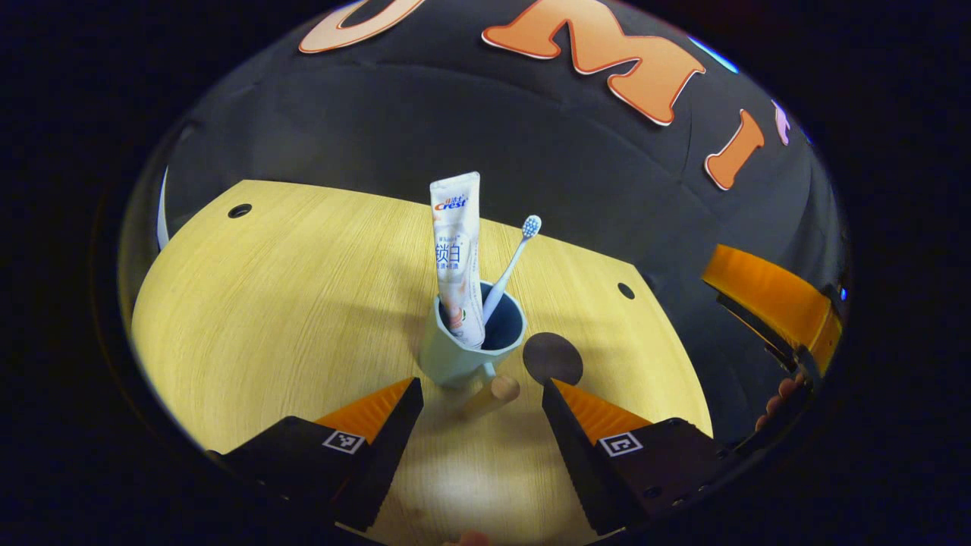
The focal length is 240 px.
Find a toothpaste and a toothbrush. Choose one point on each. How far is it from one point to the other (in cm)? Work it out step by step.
Toothpaste: at (453, 190), depth ≈ 16.6 cm
Toothbrush: at (531, 228), depth ≈ 18.7 cm
Difference in the image plane ≈ 6.6 cm
Depth difference = 18.7 - 16.6 = 2.1 cm
Total distance = √(difference in the image plane² + depth difference²) = √(6.6² + 2.1²) = 6.9 cm
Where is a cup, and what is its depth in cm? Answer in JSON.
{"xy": [453, 362], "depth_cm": 17.0}
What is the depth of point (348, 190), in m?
0.409
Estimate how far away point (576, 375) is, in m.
0.282
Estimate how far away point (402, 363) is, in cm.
22.2
